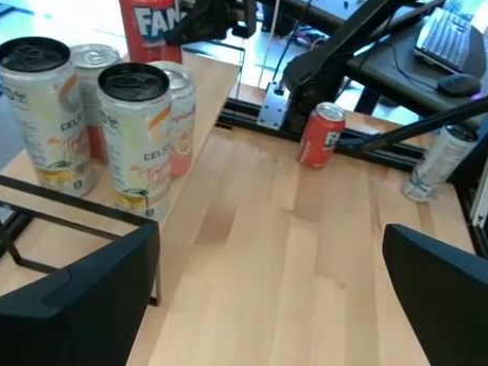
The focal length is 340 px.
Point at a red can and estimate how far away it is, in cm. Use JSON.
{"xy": [150, 1], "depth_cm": 35.4}
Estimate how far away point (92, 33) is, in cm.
272.4
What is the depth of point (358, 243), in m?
0.569
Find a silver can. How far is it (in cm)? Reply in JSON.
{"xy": [456, 139], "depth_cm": 55.2}
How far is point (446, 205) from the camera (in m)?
0.667
